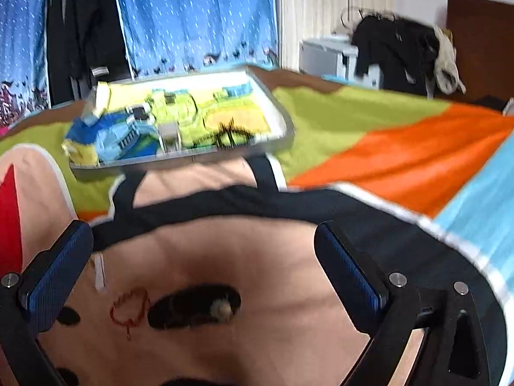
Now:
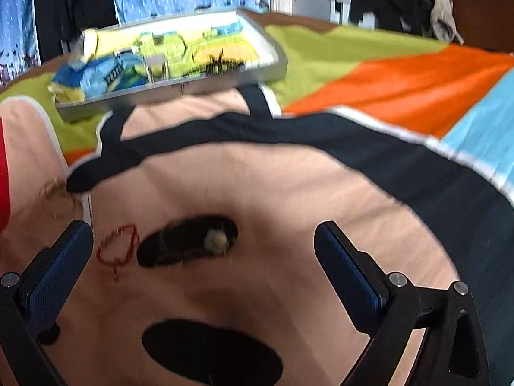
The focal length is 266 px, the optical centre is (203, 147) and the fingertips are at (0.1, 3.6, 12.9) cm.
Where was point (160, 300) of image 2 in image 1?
[170, 360]
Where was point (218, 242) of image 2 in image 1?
[223, 310]
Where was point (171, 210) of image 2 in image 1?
[180, 277]
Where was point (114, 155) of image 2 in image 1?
[126, 223]
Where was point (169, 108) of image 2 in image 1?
[180, 176]
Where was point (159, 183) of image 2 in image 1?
[169, 251]
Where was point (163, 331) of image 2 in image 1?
out of view
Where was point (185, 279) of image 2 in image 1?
[192, 342]
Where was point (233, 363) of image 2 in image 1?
out of view
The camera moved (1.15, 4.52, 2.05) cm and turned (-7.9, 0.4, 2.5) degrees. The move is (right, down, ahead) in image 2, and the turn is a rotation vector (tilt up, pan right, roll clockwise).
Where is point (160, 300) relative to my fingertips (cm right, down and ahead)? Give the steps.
Match in image 1: (170, 360)
Lens distortion: large, but it has little effect on this depth
Without the rotation = (170, 360) rotated by (7.9, -0.4, -2.5) degrees = (179, 307)
Parallax in x = 179 - 160 = 19 px
Pixels from centre = 179 - 203 = -24 px
Depth = (focal length × move right - pixels from centre × move ahead) / parallax = (266 × 1.15 - (-24) × 2.05) / 19 = (305.9 - (-49.2)) / 19 = 355.1 / 19 = 18.7 cm
Right of the camera ≈ -3.5 cm
Down from the camera ≈ 12.4 cm
From the fingertips = (right, down, depth) - fingertips = (-3.5, 12.4, 18.7) - (0.1, 3.6, 12.9) = (-3.6, 8.8, 5.8) cm
Is that point where the fingertips would close? no
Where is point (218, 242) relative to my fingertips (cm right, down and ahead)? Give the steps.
Match in image 1: (223, 310)
Lens distortion: too large to triangulate
Depth by eye ≈ 23.8 cm
Right of the camera ≈ 1.4 cm
Down from the camera ≈ 9.0 cm
From the fingertips = (right, down, depth) - fingertips = (1.4, 9.0, 23.8) - (0.1, 3.6, 12.9) = (1.3, 5.4, 10.9) cm
Is that point where the fingertips would close? no
